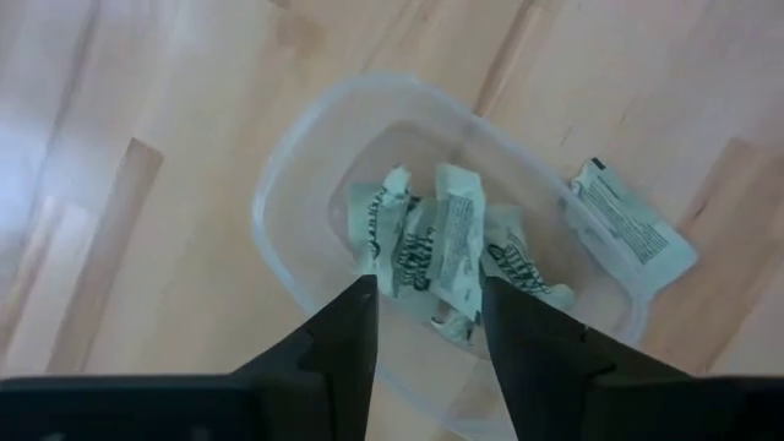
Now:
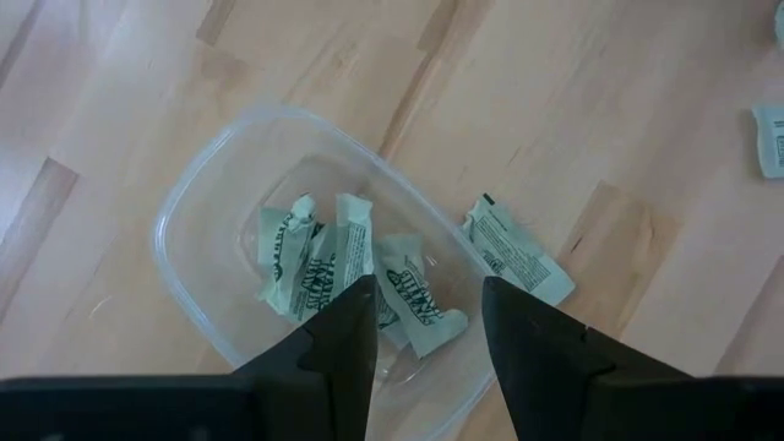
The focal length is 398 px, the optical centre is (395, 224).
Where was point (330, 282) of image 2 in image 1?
[427, 258]
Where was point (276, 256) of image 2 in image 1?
[371, 233]
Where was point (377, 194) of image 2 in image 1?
[474, 160]
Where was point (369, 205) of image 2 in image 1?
[475, 176]
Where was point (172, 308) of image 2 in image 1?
[263, 285]
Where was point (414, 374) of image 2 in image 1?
hidden
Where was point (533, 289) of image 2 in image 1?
[648, 261]
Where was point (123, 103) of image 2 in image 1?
[199, 78]
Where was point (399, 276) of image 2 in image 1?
[503, 250]
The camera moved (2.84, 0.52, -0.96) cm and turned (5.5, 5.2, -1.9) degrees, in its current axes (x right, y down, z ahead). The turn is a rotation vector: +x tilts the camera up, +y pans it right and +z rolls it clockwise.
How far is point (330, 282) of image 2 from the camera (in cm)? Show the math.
In image 1: (427, 258)
Lens distortion: small
With the camera's turn undone = (427, 258) rotated by (-5.5, -5.2, 1.9) degrees = (389, 297)
Disparity in x = 389 - 330 = 59 px
Pixels from centre = 389 - 395 = -6 px
Depth = (focal length · move right - pixels from centre · move ahead) / disparity = (398 · 2.84 - (-6) · (-0.96)) / 59 = (1130.32 - 5.76) / 59 = 1124.56 / 59 = 19.1 cm
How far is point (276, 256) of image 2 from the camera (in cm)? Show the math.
In image 1: (371, 233)
Lens distortion: small
With the camera's turn undone = (371, 233) rotated by (-5.5, -5.2, 1.9) degrees = (333, 270)
Disparity in x = 333 - 276 = 57 px
Pixels from centre = 333 - 395 = -62 px
Depth = (focal length · move right - pixels from centre · move ahead) / disparity = (398 · 2.84 - (-62) · (-0.96)) / 57 = (1130.32 - 59.52) / 57 = 1070.8 / 57 = 18.8 cm
